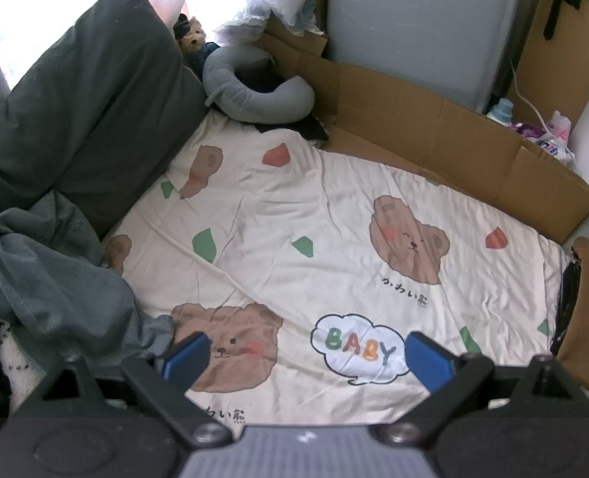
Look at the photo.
### Find the bed. Give the pixel, then the depth in centimeters. Answer 'null' if you can't see it.
x=310, y=221, 65.4 centimetres

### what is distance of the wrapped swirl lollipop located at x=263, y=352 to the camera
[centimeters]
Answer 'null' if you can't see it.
null

